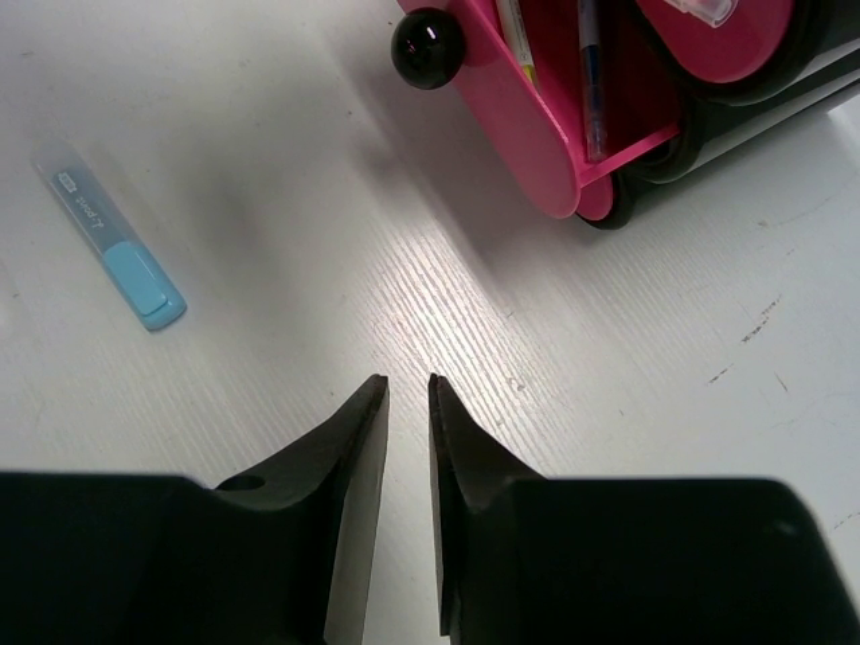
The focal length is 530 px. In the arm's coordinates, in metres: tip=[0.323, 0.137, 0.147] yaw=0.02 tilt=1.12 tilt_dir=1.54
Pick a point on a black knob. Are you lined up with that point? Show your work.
Black knob: pixel (427, 43)
Where the gripper would land if it went straight down: (396, 418)
Gap right in the picture ≈ 0.007 m
Gap up in the picture ≈ 0.141 m
Picture right, in the arm's axes = (cos(yaw), sin(yaw)) = (cos(0.02), sin(0.02)) = (1.000, 0.020)
Picture up, in the arm's axes = (-sin(yaw), cos(yaw)) = (-0.020, 1.000)
Move = gap right × picture right + gap up × picture up = 0.007 × (1.000, 0.020) + 0.141 × (-0.020, 1.000) = (0.004, 0.141) m
Target = tip + move = (0.323, 0.137) + (0.004, 0.141) = (0.327, 0.278) m
Distance to move = √(0.004² + 0.141²) = 0.141 m
Lined up (within 0.02 m)? 0.141 ≥ 0.02, so no
